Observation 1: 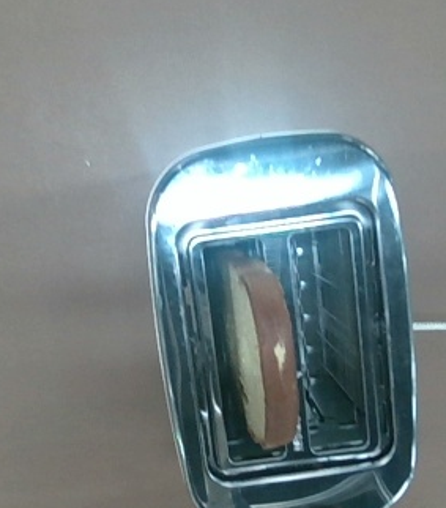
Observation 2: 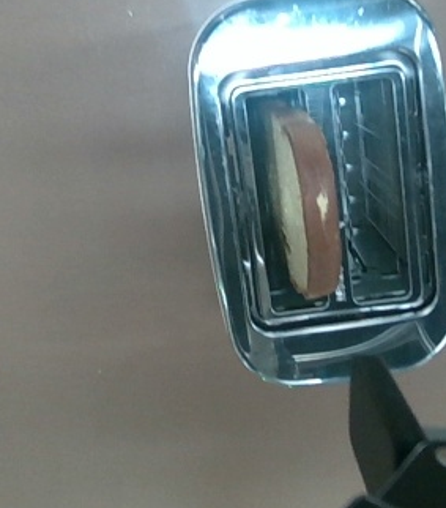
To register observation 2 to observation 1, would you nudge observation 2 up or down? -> down
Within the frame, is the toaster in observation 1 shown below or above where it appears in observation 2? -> below
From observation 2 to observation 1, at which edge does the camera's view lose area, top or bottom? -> bottom
